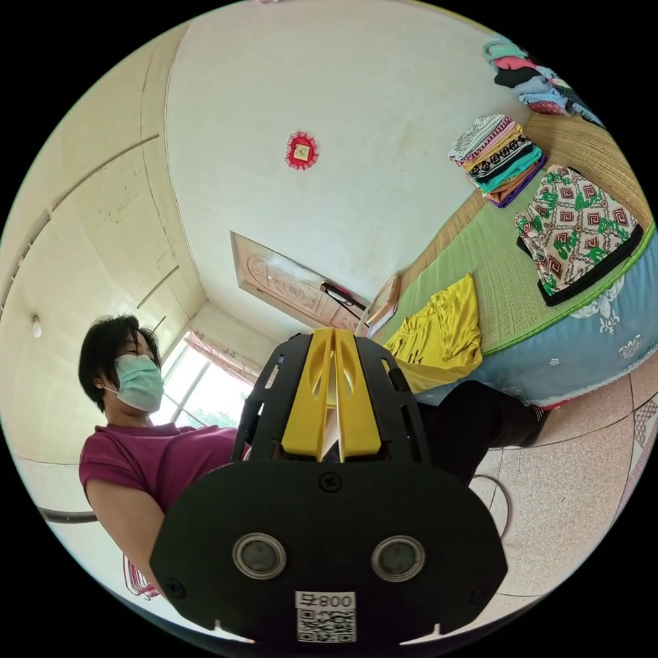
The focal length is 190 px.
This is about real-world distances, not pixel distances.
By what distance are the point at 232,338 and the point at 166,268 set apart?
1.897 m

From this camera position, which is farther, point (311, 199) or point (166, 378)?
point (166, 378)

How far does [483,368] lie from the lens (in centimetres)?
41.4

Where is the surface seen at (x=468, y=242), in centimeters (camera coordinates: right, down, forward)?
(69.0, -44.3, 73.0)

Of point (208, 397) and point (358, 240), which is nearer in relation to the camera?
point (358, 240)

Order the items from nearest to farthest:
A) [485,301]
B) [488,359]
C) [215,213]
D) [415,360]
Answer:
[488,359] < [485,301] < [415,360] < [215,213]

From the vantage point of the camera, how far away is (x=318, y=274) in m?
2.066

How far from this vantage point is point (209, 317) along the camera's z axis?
3.704 metres

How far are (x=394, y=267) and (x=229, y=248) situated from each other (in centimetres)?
208.4

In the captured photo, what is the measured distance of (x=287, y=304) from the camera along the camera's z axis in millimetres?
2967

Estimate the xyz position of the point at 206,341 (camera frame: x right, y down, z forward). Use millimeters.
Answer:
(-2488, 169, 3479)

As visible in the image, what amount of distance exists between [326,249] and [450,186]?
46.95 inches

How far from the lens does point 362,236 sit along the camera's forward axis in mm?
1467

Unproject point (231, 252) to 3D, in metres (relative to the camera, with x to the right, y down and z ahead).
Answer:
(-1.318, -1.101, 2.293)

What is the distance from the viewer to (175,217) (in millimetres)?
1927

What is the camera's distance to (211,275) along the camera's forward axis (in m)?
2.986

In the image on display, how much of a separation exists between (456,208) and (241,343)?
3.982 m

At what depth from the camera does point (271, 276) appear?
2471 millimetres

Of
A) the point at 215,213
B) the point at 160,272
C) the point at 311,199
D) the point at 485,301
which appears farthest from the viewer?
the point at 160,272

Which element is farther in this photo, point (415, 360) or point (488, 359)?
point (415, 360)

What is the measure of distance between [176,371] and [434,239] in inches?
192.02

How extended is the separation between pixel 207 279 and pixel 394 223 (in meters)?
3.433

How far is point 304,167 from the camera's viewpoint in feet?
3.717
